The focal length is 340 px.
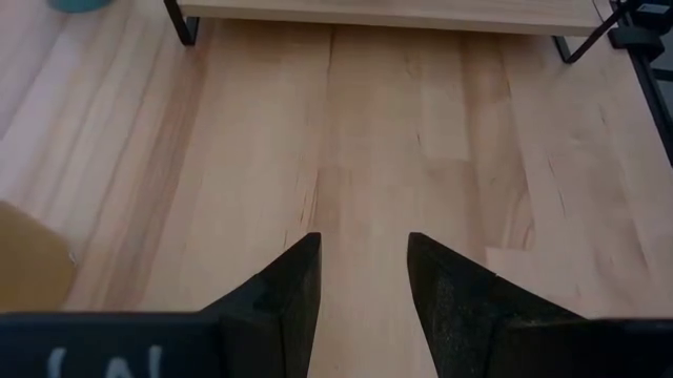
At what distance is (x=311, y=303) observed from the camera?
0.085m

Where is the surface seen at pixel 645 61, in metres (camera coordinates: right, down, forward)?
(0.343, -0.147, 0.378)

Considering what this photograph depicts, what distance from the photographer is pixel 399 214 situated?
0.279 meters

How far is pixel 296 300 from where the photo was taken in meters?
0.066

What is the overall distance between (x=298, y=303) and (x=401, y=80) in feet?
1.009

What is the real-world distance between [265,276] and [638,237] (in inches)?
13.85

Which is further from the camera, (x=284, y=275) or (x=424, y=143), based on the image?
(x=424, y=143)

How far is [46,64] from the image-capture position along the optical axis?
0.305 meters

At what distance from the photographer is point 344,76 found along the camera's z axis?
33.1cm

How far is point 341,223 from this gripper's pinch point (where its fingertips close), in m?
0.163

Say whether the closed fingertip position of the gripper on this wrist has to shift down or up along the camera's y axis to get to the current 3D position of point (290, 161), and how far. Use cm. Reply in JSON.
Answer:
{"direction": "up", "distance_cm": 4.6}

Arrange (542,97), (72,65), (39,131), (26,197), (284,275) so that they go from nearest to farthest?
1. (284,275)
2. (26,197)
3. (39,131)
4. (72,65)
5. (542,97)

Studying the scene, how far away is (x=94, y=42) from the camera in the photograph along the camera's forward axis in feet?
1.048

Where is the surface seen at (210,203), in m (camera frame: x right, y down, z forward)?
(-0.101, 0.008, 0.268)

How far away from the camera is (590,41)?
1.125 ft

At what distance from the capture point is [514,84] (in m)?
0.349

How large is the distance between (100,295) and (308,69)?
0.254 meters

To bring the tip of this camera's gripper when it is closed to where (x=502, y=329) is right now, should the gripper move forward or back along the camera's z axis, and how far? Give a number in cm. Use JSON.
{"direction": "back", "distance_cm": 5.1}

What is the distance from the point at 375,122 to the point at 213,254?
0.179m

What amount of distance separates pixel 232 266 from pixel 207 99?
0.507 ft

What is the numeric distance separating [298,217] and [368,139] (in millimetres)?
97

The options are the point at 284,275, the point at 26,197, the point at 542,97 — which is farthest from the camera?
the point at 542,97

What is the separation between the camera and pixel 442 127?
1.044 feet

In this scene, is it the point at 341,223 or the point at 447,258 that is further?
the point at 341,223

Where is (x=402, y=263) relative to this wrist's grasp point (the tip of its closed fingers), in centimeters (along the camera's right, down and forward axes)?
(3.9, 3.5, 15.4)

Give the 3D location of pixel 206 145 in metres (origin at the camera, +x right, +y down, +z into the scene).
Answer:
(-0.112, -0.040, 0.287)
